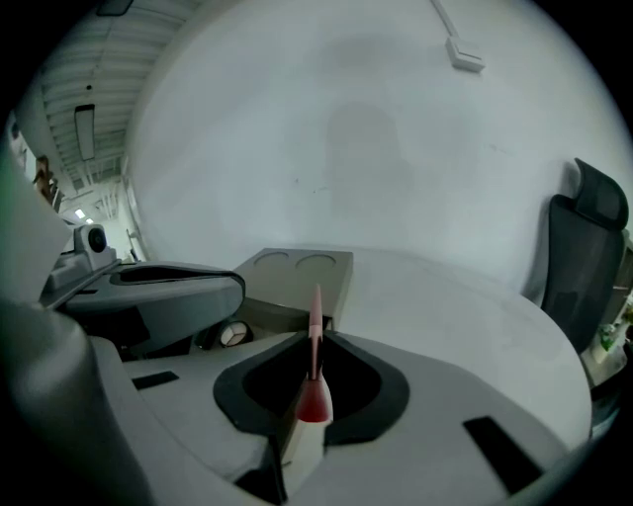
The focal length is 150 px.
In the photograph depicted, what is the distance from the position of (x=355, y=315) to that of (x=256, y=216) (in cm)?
50.2

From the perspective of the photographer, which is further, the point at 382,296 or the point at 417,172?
the point at 417,172

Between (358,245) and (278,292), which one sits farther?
(358,245)

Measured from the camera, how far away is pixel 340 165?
375 millimetres

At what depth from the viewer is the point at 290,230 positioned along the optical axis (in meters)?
0.522

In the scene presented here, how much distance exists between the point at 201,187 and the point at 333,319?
83.3cm

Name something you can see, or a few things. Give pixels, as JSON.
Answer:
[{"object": "pink pencil", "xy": [316, 316]}]

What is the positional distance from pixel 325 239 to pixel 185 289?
444 millimetres

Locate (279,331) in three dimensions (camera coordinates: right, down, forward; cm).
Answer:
(-5.8, 11.9, 21.3)

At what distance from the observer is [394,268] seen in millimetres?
334

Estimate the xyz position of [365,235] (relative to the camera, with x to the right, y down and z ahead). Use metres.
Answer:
(0.147, -0.058, 0.436)

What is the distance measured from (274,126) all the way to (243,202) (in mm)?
300

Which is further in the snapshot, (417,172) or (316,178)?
(316,178)

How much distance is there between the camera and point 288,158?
0.412m

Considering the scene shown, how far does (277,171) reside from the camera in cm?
44.2

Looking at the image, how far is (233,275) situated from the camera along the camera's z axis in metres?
0.095

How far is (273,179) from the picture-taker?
0.459 m

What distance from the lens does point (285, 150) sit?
40.3 cm
